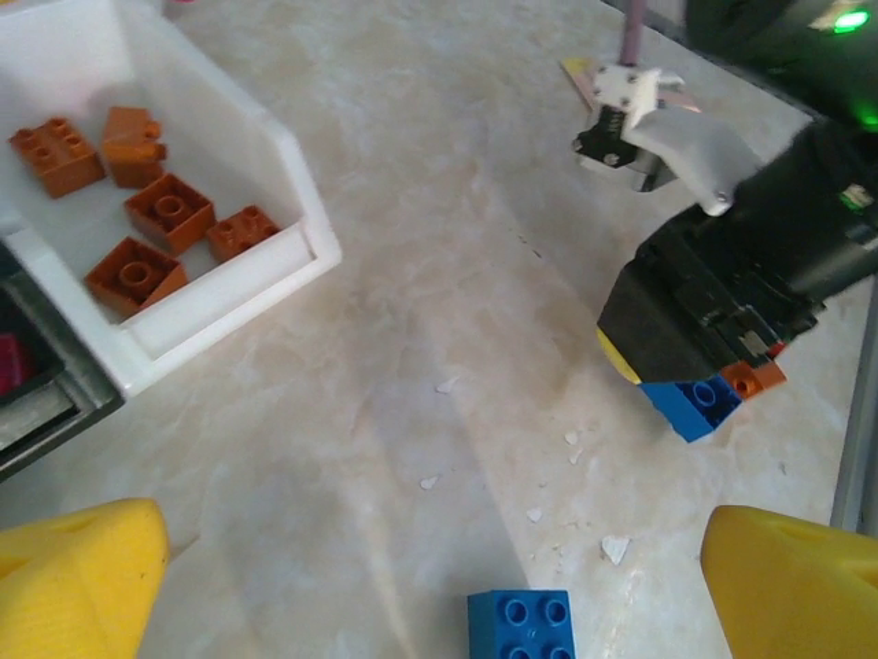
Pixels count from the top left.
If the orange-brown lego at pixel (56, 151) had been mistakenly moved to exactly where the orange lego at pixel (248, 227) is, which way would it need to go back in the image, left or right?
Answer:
Left
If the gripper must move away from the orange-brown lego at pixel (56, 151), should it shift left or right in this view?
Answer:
Right
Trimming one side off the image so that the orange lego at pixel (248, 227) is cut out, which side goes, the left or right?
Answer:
Left
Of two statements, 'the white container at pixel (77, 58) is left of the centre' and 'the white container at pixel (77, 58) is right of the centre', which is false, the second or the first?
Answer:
The second
